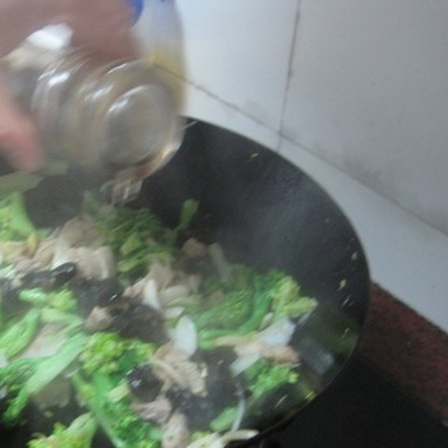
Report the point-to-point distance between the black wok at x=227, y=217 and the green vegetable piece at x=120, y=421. approx. 166 mm
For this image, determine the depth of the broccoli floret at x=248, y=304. approx. 657 mm
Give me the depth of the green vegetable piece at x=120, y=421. approx. 594 mm
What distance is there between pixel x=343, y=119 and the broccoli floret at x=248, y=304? approx. 117 mm
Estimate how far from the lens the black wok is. approx. 695 mm
